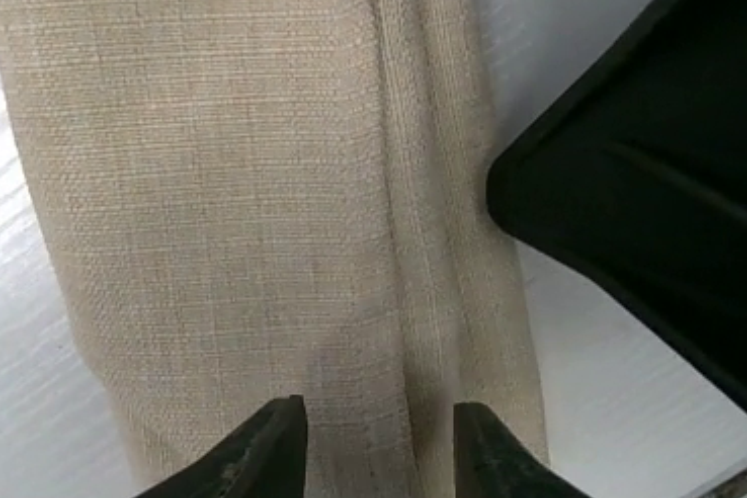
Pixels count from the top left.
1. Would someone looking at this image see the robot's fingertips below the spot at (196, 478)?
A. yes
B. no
B
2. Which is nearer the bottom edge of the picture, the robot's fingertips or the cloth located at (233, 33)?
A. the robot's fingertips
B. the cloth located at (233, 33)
A
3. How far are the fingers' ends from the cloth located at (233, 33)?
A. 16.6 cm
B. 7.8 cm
B
